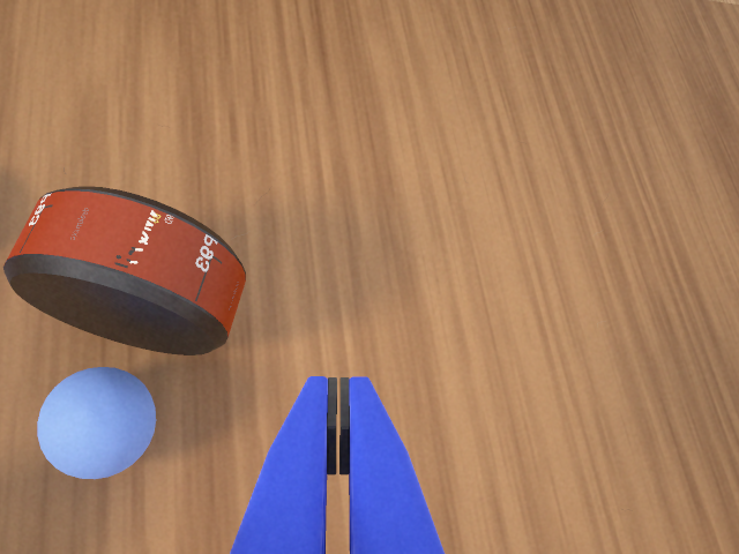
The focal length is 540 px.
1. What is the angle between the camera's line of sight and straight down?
28°
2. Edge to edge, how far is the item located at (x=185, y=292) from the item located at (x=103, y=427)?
0.6in
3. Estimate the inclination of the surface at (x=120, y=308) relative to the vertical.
0°
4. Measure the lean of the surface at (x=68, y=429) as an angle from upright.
67°
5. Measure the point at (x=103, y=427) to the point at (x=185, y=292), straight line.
2.4in
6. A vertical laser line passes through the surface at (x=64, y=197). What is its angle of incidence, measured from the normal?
35°
